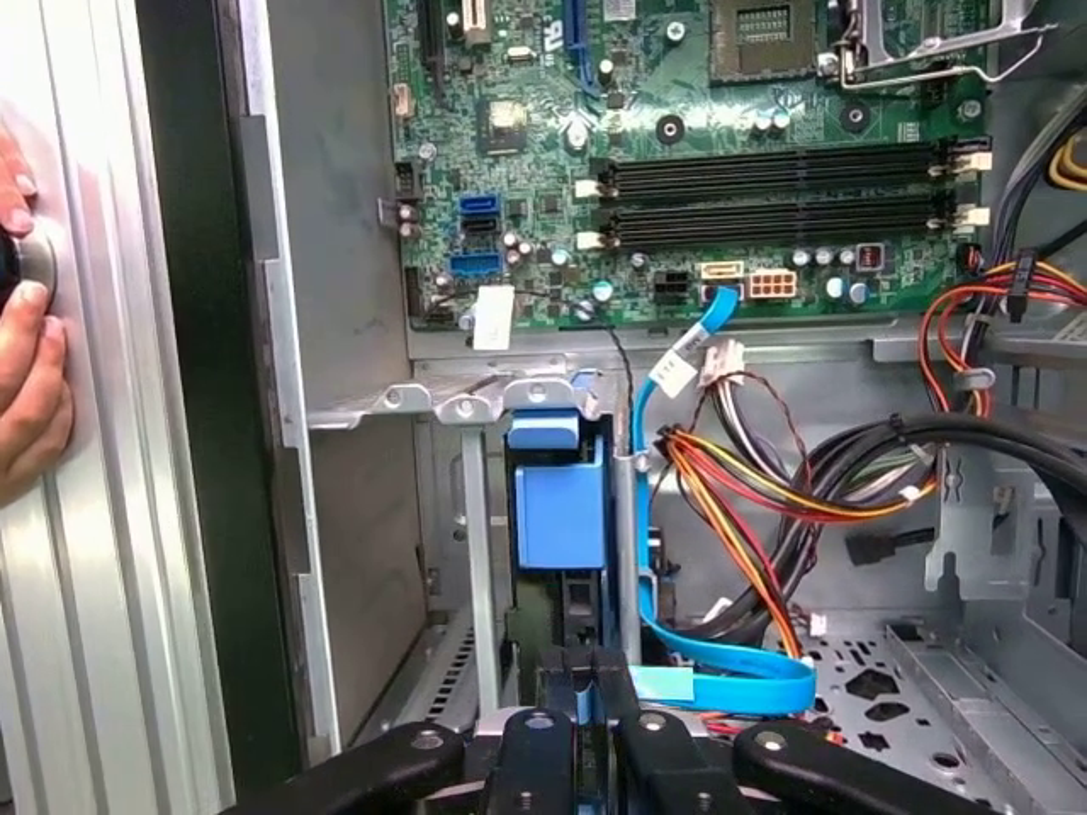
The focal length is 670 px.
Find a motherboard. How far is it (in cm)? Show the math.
Position in the image: (617, 160)
Edge pixels: (396, 164), (977, 159)
Span in pixels = √((977 - 396)² + (164 - 159)²) = 581 px
True span ≈ 23.3 cm
Depth = focal length × true span / span in pixels = 670 × 23.3 / 581 = 26.9 cm
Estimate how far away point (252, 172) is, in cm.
15.1
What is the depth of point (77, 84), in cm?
32.7
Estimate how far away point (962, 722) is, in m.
0.234
